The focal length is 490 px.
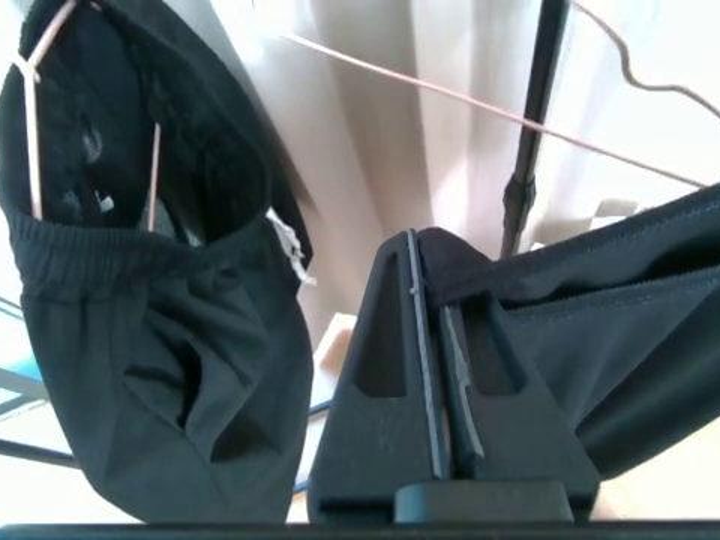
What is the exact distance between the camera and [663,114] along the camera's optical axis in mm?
876

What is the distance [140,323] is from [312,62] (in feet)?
1.258

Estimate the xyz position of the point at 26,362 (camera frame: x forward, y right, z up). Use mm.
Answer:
(1181, -781, -217)

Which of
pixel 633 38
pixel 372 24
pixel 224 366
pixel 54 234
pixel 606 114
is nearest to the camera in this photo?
pixel 54 234

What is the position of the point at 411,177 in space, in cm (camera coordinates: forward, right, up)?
(82.2, 8.7, 15.6)

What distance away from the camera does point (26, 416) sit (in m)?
1.417

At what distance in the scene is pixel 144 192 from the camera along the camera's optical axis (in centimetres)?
41.3

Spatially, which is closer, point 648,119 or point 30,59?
point 30,59

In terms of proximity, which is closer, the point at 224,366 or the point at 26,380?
the point at 224,366

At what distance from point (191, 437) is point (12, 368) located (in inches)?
41.45

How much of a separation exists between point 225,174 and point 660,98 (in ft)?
2.585

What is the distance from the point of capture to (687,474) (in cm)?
102.4

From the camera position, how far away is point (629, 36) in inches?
26.55

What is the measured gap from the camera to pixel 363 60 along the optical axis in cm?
58.7

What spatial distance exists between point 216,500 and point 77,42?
13.60 inches

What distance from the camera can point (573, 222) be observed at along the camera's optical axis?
1168 mm

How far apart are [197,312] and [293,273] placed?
0.169 meters

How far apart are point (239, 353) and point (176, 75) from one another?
9.13 inches

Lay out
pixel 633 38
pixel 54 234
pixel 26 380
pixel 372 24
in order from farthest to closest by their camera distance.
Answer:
pixel 26 380 → pixel 633 38 → pixel 372 24 → pixel 54 234

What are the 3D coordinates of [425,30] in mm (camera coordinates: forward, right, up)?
(577, 77, 285)

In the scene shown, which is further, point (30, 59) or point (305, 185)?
point (305, 185)

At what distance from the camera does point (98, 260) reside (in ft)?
0.921

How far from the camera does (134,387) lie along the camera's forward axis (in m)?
0.308
